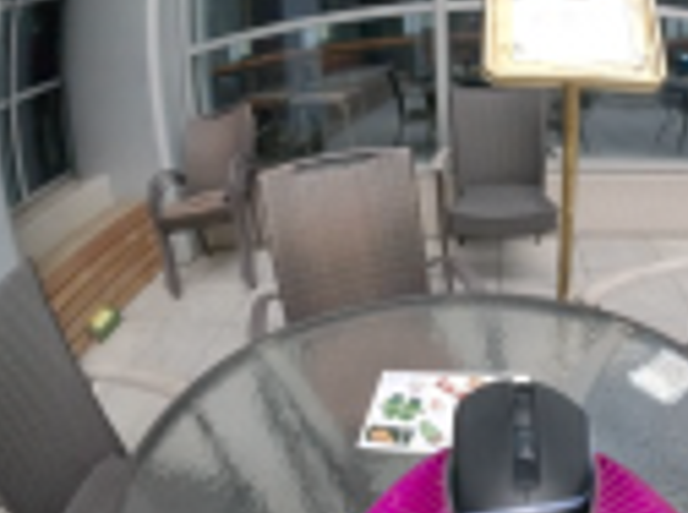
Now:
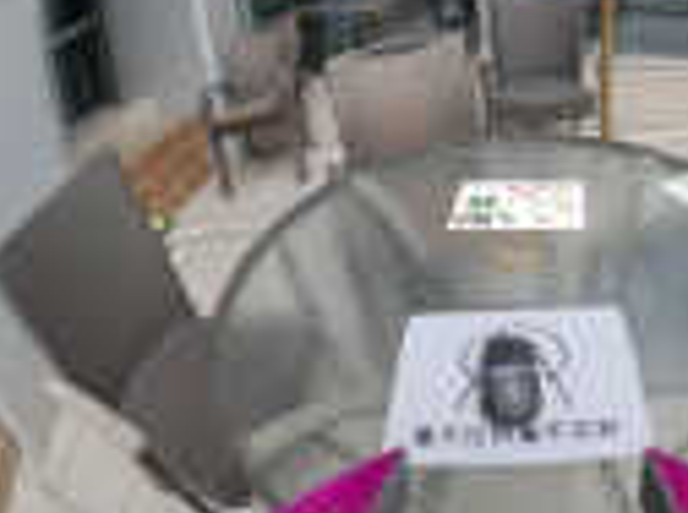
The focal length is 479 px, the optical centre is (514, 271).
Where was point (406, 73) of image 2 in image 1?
[346, 191]
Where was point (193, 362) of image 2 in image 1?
[119, 508]
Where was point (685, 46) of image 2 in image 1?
[652, 141]
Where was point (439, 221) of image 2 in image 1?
[352, 430]
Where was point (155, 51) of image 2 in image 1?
[112, 128]
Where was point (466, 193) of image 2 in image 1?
[386, 391]
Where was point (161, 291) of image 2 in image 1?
[85, 425]
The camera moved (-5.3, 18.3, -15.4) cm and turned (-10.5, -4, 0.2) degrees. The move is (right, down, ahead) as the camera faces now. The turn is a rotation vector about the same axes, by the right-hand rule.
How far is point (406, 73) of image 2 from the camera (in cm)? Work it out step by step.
Match in image 1: (346, 191)
Lens distortion: too large to triangulate
Depth by eye ≈ 152.1 cm
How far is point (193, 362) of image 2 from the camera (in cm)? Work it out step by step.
Match in image 1: (119, 508)
Lens distortion: too large to triangulate
Depth by eye ≈ 98.3 cm
